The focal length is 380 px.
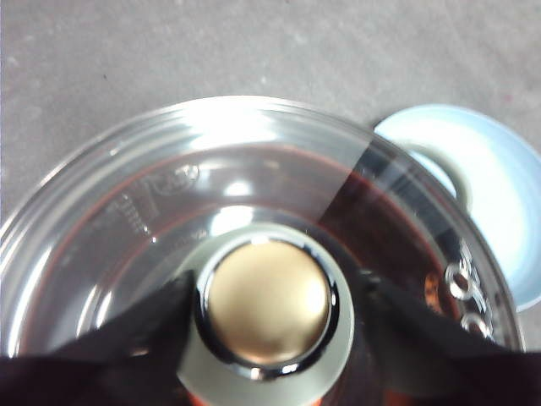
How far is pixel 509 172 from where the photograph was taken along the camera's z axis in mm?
390

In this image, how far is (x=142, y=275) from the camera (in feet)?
0.772

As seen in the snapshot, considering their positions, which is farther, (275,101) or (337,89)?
(337,89)

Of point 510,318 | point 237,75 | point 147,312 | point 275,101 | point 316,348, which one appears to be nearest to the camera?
point 147,312

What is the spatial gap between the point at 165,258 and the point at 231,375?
127 millimetres

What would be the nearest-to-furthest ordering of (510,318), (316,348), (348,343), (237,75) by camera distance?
(316,348)
(348,343)
(510,318)
(237,75)

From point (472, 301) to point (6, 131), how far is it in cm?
39.8

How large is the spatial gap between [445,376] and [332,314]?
1.96 inches

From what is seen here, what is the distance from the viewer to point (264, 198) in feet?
0.824

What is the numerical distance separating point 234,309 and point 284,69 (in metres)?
0.350

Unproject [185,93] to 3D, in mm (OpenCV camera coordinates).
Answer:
(-93, -112, 391)

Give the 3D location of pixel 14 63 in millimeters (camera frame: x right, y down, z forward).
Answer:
(-263, -140, 385)

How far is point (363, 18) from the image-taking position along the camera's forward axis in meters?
0.470

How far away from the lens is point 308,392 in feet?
0.438

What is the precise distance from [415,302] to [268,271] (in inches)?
1.84

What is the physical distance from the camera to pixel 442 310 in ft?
0.632

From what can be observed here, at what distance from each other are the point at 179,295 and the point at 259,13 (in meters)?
0.422

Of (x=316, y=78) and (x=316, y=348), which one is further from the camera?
(x=316, y=78)

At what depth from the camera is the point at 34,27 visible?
0.408 m

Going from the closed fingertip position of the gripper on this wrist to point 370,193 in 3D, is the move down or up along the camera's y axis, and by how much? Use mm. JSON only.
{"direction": "up", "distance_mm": 33}

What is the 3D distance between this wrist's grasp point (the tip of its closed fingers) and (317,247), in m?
0.020

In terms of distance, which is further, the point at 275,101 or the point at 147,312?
the point at 275,101

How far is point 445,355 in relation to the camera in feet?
0.261

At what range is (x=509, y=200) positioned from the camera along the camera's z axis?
37.8 cm

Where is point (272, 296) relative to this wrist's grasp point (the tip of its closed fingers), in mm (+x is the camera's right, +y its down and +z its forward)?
(-1, 3, -9)

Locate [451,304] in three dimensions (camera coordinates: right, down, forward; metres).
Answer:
(0.087, 0.051, 0.192)

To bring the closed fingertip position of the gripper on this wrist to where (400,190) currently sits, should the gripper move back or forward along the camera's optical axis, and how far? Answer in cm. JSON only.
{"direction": "forward", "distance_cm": 8.6}
